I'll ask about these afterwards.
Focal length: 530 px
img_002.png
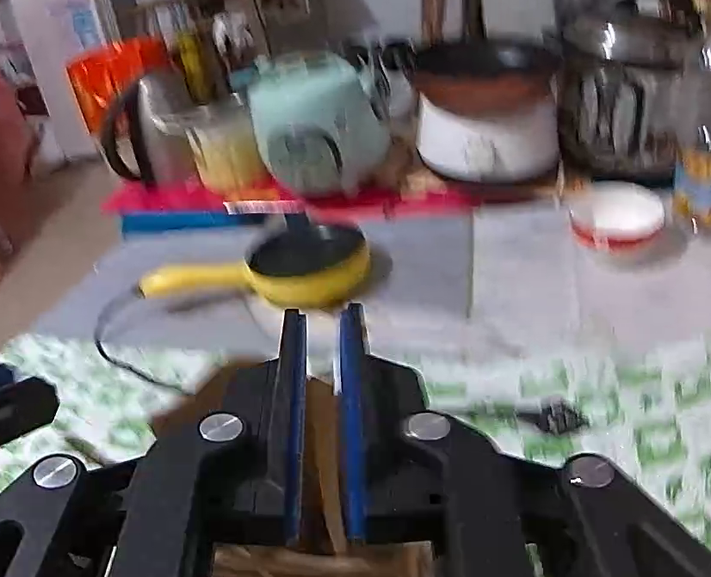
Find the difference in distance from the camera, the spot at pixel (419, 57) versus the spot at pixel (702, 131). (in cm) Approximately 24.3 centimeters
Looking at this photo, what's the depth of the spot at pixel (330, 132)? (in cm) Approximately 74.7 centimeters
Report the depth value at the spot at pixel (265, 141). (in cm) Approximately 79.7 centimeters
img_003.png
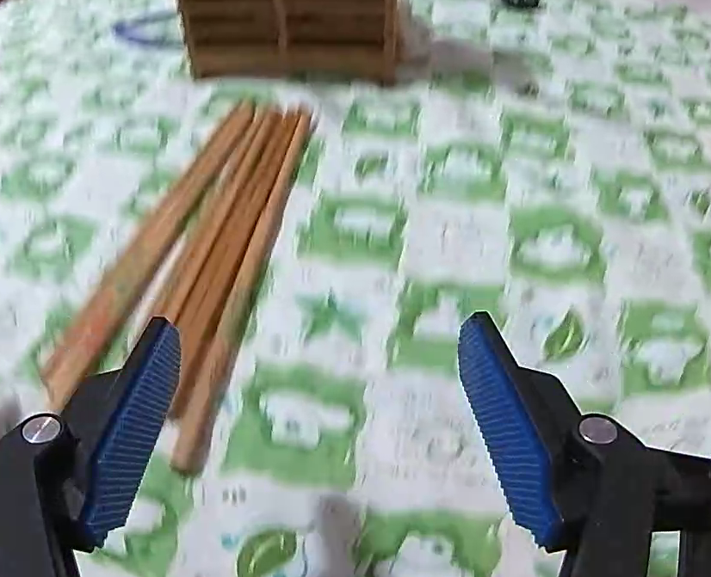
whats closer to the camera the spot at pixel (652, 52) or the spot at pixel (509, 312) The spot at pixel (509, 312)
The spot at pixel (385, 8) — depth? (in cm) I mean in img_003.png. Approximately 28.6 centimeters
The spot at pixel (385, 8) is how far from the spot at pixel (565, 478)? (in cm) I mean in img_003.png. Approximately 29.0 centimeters
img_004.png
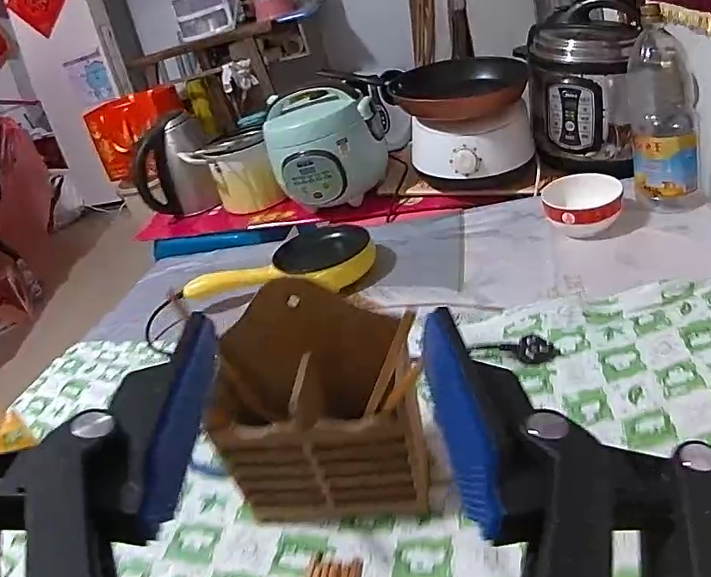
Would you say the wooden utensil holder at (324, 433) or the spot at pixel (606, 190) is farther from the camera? The spot at pixel (606, 190)
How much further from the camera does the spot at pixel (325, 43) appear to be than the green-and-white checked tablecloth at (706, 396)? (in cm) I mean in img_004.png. Approximately 190.2 centimeters
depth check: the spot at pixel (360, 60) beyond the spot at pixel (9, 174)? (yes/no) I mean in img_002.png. No
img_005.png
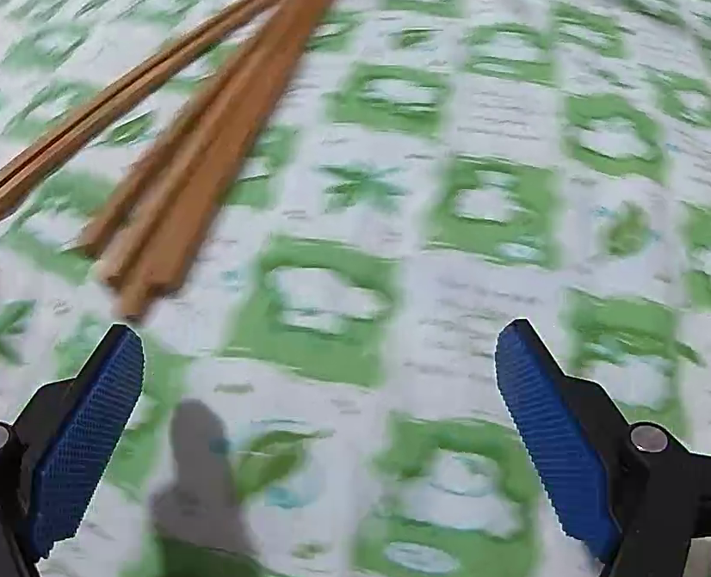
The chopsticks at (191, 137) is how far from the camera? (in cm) Approximately 18.5 centimeters
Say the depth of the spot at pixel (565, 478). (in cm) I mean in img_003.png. Approximately 7.4 centimeters
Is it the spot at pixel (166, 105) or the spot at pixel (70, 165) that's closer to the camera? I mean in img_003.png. The spot at pixel (70, 165)
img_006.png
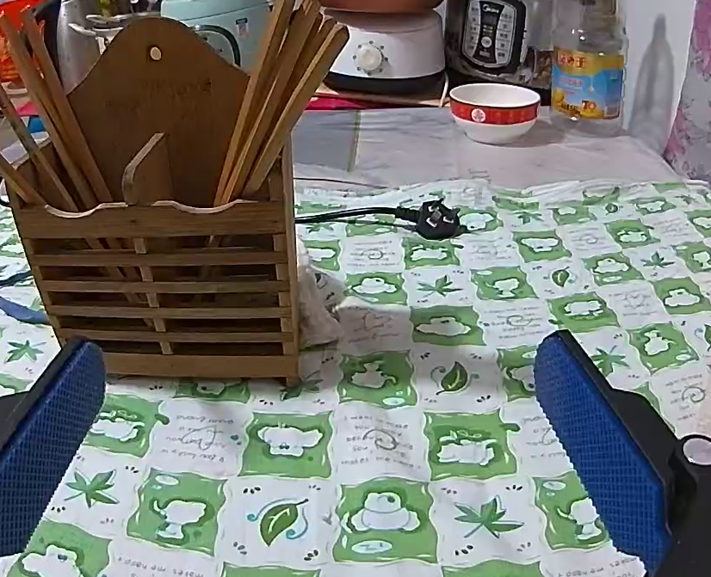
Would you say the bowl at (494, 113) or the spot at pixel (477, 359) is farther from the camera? The bowl at (494, 113)
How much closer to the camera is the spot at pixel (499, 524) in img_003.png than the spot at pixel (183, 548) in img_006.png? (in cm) 5.9 centimeters
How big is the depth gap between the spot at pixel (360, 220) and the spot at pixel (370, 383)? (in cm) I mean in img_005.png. Approximately 3.0 centimeters
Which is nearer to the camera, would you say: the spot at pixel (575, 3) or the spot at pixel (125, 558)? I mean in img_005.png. The spot at pixel (125, 558)
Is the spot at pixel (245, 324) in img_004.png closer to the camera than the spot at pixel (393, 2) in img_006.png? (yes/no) Yes
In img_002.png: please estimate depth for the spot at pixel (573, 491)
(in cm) Approximately 7.3 centimeters
